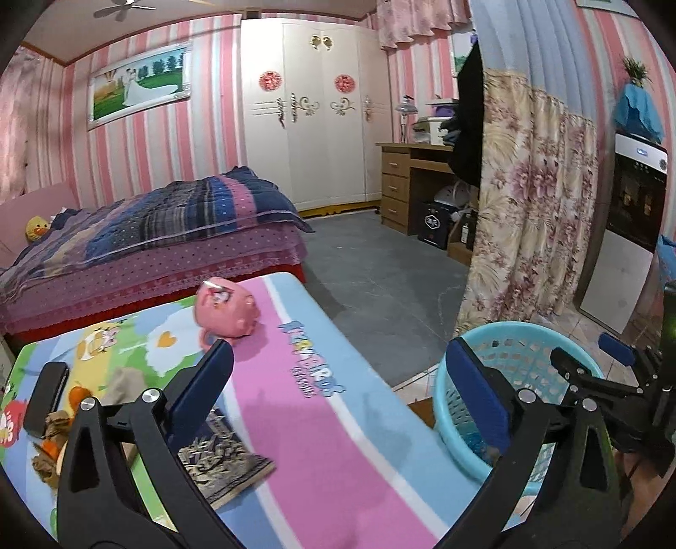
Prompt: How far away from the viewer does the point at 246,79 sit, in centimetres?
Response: 177 centimetres.

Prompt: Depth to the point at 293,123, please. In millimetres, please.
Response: 2138 millimetres.

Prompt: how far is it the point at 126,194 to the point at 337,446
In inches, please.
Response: 126 inches.

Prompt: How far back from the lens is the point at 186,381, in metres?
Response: 0.07 metres.

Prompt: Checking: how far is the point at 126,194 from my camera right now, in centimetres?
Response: 212 centimetres.

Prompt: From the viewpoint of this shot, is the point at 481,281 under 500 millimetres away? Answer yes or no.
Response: No.

